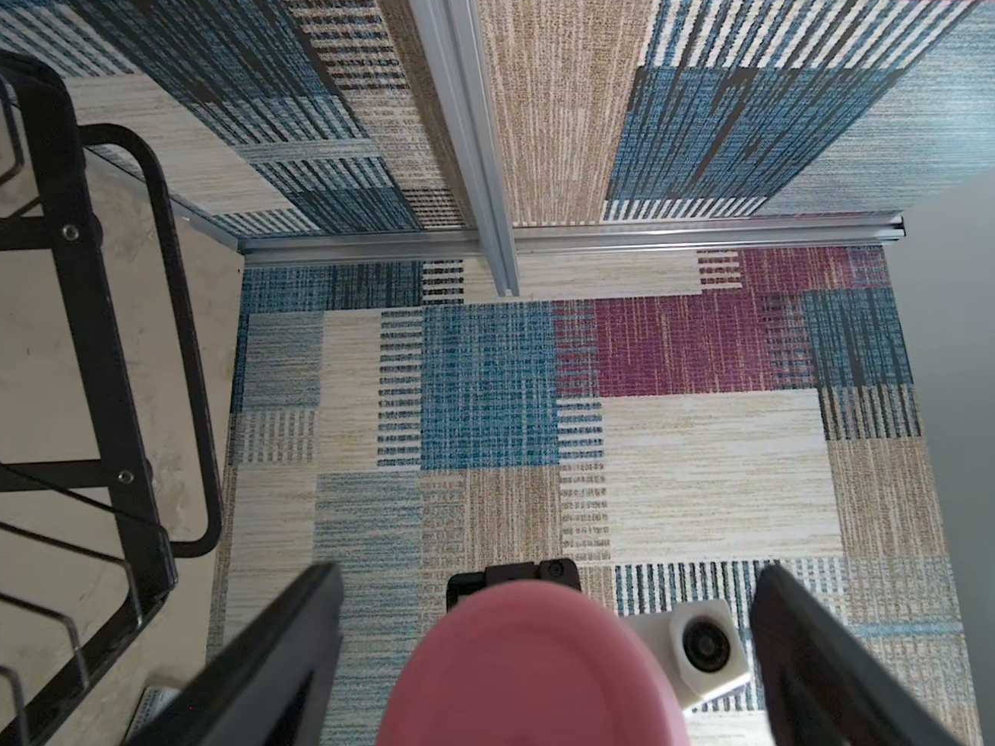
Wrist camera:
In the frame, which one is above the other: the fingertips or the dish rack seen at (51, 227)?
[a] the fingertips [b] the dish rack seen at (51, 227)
[b]
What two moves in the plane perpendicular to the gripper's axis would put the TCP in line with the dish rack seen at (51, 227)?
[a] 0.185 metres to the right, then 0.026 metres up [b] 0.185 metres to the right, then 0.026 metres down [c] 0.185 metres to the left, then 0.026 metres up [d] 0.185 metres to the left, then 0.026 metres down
[c]
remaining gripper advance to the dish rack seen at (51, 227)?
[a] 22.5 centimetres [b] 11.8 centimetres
[b]
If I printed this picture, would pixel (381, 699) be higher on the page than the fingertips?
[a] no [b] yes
[a]
